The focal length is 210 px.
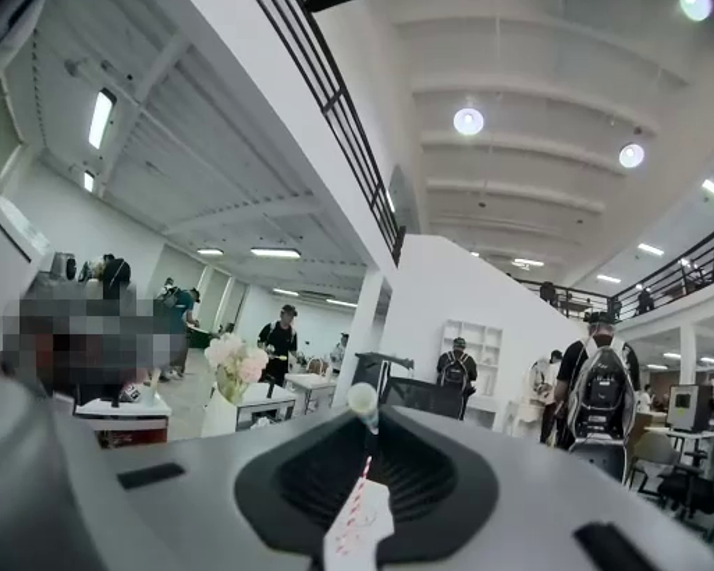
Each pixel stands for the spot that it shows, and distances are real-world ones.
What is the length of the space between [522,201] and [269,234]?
7211 millimetres

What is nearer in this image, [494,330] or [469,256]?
[494,330]

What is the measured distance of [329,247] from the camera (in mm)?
3858

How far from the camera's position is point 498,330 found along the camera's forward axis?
10.537 ft

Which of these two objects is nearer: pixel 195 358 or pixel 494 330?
pixel 494 330

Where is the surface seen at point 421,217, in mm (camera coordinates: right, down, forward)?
(1997, -2160, 6367)

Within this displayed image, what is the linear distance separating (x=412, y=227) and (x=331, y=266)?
11.341 ft

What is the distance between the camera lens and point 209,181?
2.614 metres

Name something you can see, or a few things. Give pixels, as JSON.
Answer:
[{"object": "held straw", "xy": [362, 401]}]

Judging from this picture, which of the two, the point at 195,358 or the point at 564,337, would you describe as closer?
the point at 564,337

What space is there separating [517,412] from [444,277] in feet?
9.125

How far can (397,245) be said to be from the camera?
15.581 ft

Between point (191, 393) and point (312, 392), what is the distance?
2264 mm

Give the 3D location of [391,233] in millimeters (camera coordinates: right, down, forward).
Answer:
(750, -1148, 4514)

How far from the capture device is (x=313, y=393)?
110.77 inches

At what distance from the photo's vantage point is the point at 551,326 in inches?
117.79

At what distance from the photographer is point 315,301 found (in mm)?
7432

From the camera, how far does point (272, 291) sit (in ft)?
24.451
